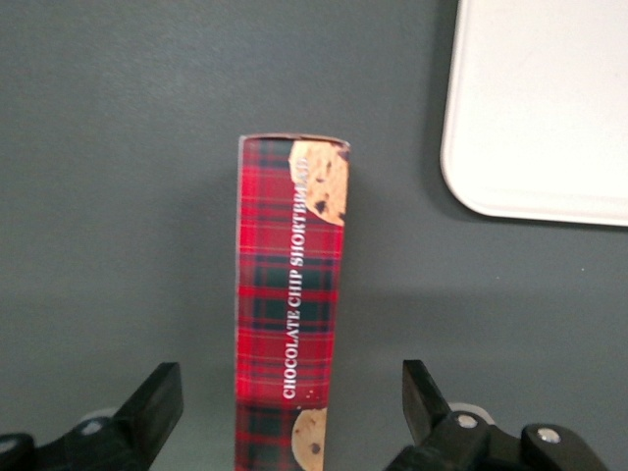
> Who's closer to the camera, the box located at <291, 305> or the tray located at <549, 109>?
the box
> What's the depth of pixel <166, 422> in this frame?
13.4 centimeters
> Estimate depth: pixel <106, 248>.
22.1 centimeters
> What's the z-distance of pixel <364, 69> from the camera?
21.3 centimeters
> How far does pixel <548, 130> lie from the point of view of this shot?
22.3 centimeters
